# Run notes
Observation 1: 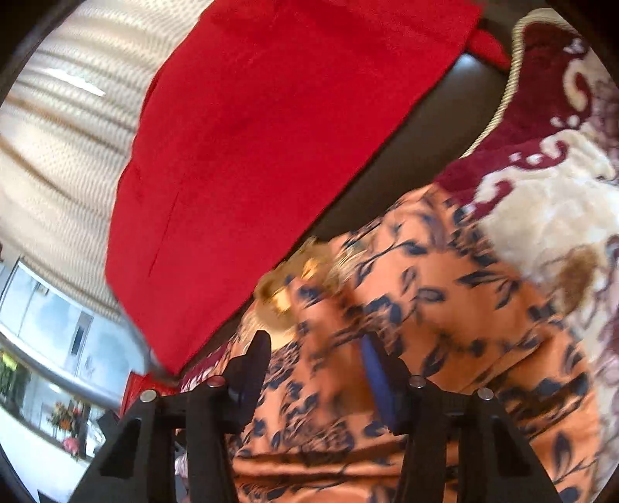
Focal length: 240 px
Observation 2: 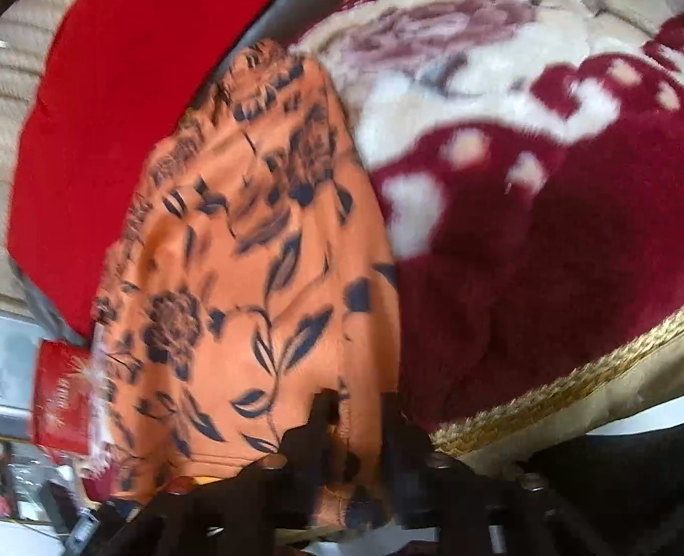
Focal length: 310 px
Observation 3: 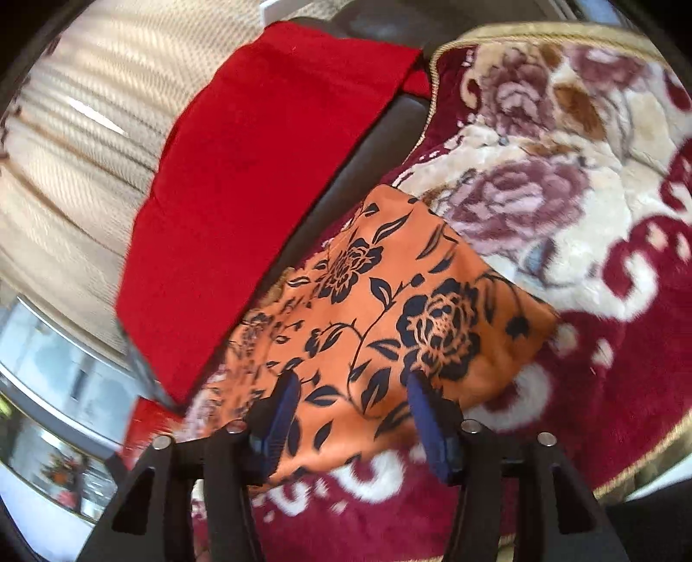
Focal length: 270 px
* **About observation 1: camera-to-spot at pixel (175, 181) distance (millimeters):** 433
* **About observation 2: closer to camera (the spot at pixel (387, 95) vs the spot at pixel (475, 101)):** spot at pixel (475, 101)
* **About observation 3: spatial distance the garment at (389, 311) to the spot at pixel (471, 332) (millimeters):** 73
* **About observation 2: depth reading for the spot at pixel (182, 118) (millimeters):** 385
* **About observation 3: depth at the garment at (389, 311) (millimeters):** 203
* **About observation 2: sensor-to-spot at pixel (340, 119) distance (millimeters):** 142
